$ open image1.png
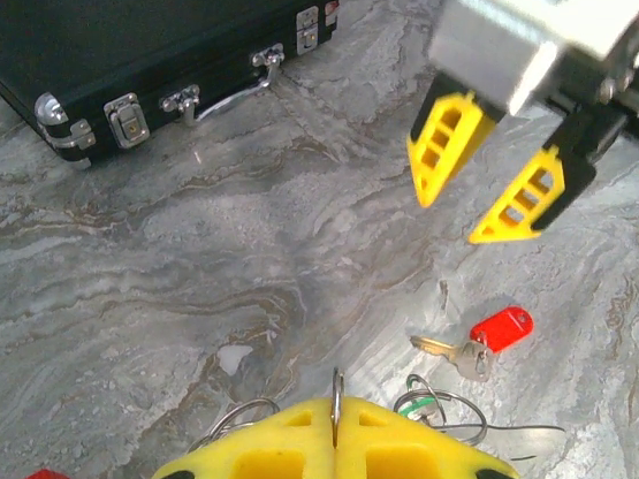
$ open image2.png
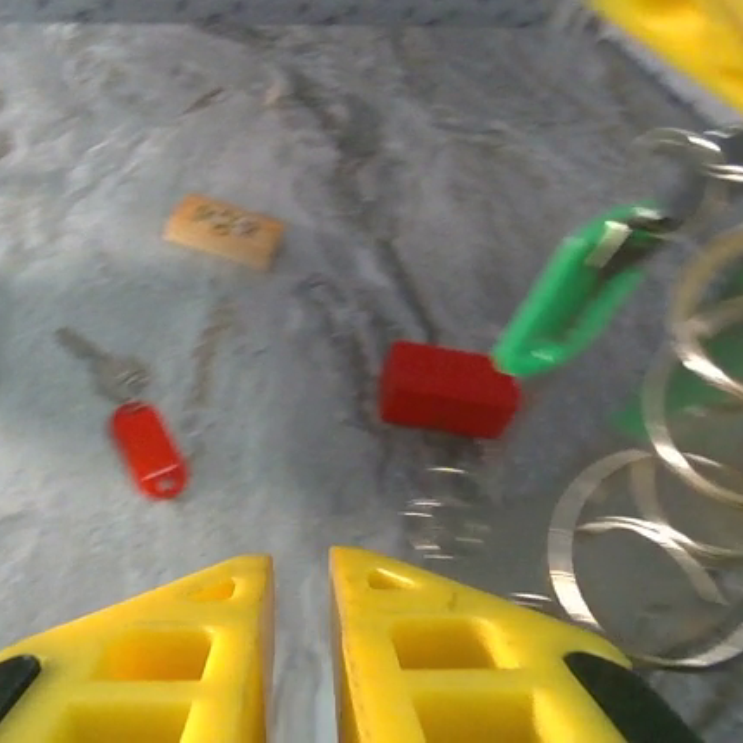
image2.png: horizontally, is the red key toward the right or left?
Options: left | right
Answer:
left
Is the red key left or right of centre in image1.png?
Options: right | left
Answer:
right
